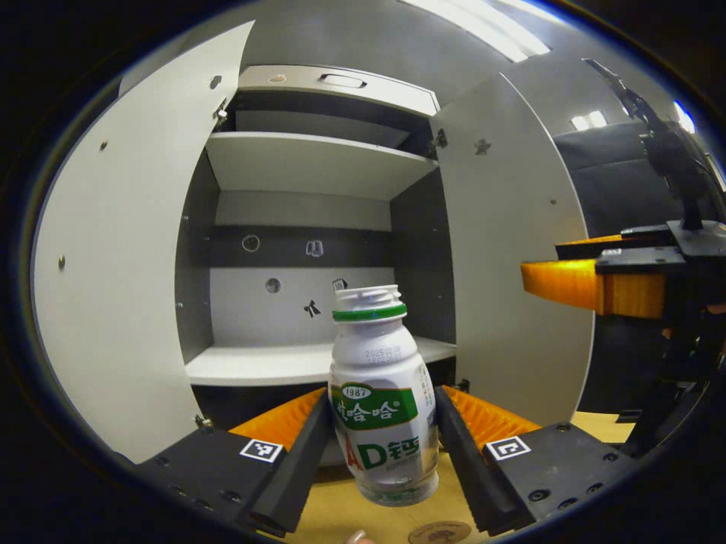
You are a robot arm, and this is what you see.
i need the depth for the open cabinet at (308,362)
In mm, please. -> 404mm from the camera.
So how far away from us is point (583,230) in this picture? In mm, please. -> 201mm.
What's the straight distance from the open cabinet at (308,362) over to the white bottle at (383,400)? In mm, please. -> Straight line: 345mm.
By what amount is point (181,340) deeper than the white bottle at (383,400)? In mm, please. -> Estimated 182mm.
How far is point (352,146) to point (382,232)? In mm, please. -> ~327mm
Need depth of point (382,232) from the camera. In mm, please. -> Point (382,232) sits about 706mm away.
